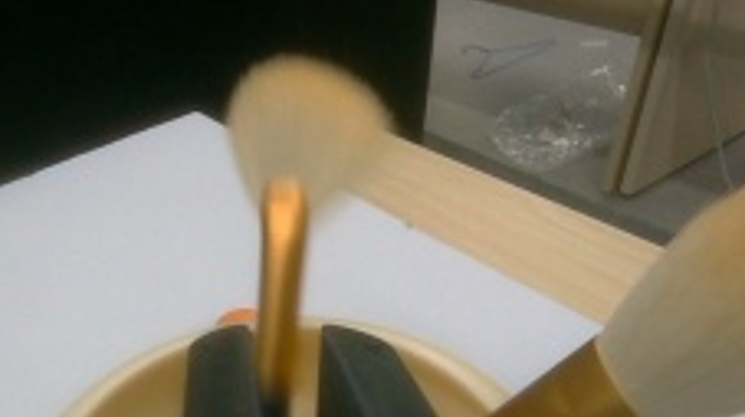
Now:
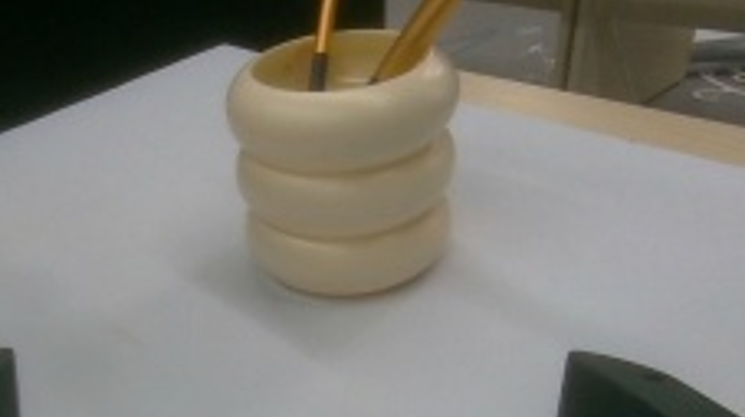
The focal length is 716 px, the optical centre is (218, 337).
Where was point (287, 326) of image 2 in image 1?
out of view
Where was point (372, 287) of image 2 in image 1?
out of view
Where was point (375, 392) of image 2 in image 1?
out of view
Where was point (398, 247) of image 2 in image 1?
out of view
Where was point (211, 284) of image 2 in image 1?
out of view
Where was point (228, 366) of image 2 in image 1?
out of view
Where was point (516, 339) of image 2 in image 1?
out of view
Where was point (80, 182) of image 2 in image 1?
out of view
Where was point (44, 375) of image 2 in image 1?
out of view
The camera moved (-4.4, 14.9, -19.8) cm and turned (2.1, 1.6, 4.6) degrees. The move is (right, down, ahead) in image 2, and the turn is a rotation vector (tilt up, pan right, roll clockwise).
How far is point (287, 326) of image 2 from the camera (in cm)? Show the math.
Match in image 1: out of view, so can't triangulate
Depth ≈ 33.5 cm
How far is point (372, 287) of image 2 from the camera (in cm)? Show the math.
Match in image 1: out of view, so can't triangulate
Depth ≈ 33.3 cm
